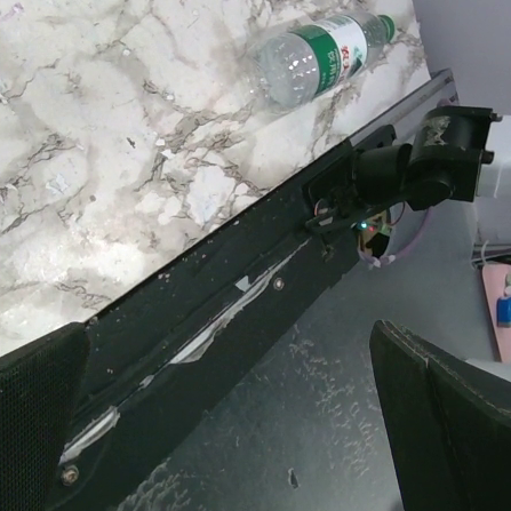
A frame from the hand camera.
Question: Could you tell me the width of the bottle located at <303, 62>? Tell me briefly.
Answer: Approximately 5.5 cm.

